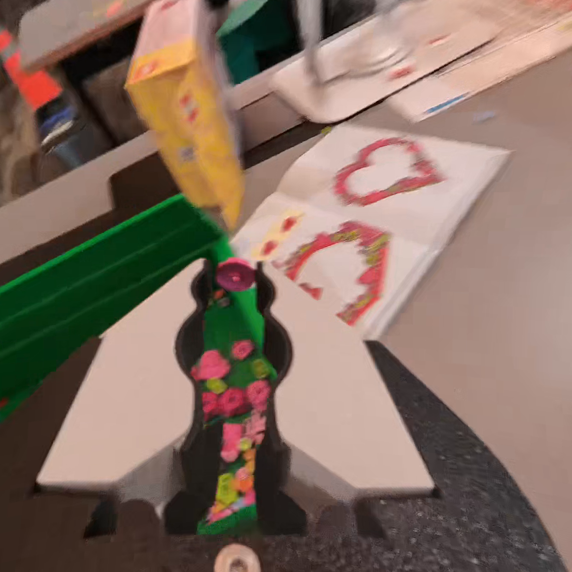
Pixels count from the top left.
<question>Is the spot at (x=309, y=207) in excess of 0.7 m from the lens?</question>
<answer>No</answer>
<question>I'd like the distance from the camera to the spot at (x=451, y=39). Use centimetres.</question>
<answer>48.9 cm</answer>
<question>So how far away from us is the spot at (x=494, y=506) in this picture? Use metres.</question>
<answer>0.065 m</answer>
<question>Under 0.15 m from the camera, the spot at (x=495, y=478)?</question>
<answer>Yes</answer>
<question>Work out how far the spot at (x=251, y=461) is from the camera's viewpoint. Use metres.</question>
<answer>0.251 m</answer>
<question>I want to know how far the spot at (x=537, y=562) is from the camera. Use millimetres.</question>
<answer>58 mm</answer>
